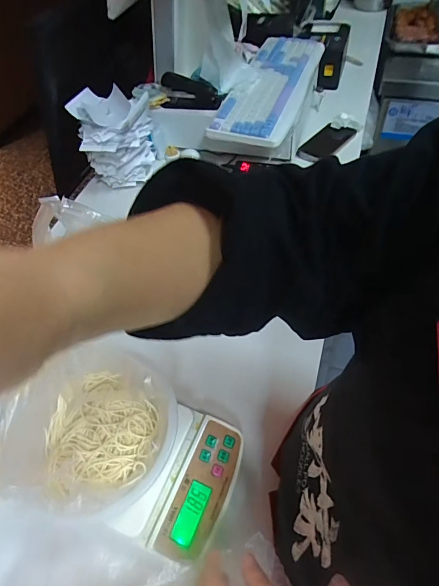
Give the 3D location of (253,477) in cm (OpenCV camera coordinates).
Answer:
(4.1, 22.8, 46.5)

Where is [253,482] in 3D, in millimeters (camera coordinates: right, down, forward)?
(41, 232, 463)

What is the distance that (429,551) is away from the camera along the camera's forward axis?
185 mm

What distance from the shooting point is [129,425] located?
0.437m

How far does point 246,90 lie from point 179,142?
0.176 metres

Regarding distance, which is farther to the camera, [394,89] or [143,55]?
[394,89]

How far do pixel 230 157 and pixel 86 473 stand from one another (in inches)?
27.49

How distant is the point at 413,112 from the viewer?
1.150 metres

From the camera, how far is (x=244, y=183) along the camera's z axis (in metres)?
0.249

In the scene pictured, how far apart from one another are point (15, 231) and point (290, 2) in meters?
1.675

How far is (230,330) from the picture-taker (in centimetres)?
27.7

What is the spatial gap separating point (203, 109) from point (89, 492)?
71.4cm

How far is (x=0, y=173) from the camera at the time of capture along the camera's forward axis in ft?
7.146

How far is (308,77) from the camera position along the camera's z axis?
2.723 ft

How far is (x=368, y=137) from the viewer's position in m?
1.280

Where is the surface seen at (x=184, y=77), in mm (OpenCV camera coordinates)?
(-73, -448, 784)

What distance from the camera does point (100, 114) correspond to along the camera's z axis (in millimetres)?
739

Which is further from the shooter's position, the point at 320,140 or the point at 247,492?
the point at 320,140

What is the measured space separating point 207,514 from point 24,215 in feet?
6.747

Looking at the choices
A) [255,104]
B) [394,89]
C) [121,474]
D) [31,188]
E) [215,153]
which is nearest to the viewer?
[121,474]

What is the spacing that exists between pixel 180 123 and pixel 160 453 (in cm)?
66.5

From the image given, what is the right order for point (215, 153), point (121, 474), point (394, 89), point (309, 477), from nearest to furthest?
1. point (309, 477)
2. point (121, 474)
3. point (215, 153)
4. point (394, 89)
